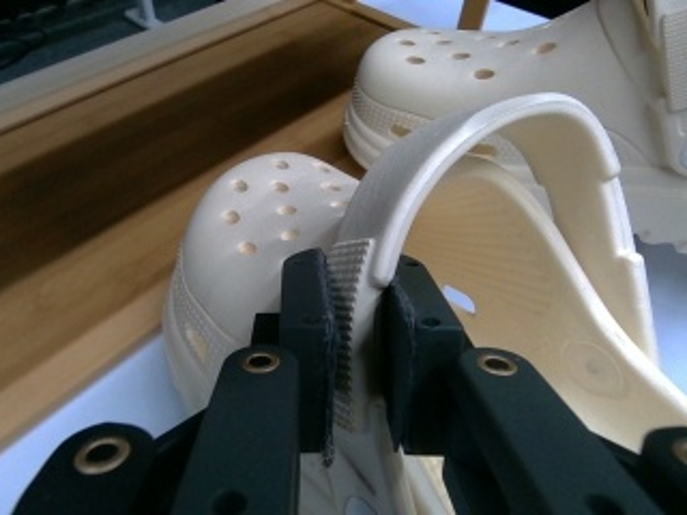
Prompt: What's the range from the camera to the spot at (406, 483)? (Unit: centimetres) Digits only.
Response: 8.6

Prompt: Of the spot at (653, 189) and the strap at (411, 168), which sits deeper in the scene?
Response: spot at (653, 189)

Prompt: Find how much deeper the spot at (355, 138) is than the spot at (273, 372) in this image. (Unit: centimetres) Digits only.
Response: 22.8

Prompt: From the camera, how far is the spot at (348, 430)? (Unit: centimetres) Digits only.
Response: 8.9

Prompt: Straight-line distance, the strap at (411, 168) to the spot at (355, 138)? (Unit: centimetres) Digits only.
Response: 20.8

